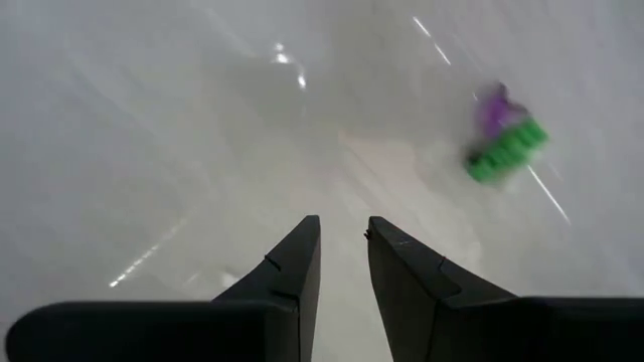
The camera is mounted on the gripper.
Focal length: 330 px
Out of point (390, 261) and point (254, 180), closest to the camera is point (390, 261).
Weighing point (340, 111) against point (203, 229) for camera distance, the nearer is point (340, 111).
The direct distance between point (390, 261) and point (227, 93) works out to 112 mm.
